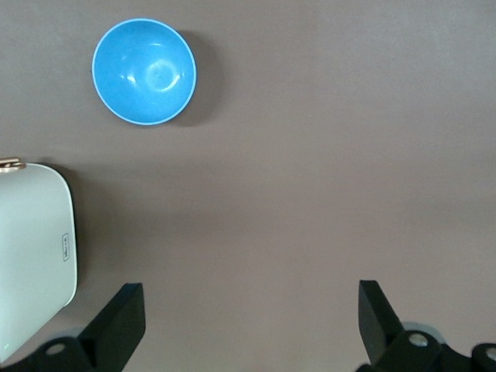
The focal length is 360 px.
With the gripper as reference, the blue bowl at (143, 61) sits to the left.
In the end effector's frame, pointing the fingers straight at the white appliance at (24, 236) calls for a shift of 0.303 meters left and 0.069 meters down.
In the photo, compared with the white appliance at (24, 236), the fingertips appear lower.
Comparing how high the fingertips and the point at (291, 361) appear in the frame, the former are higher.
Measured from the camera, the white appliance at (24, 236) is 0.448 meters away.
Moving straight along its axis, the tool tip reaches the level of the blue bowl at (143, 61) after 0.357 meters.
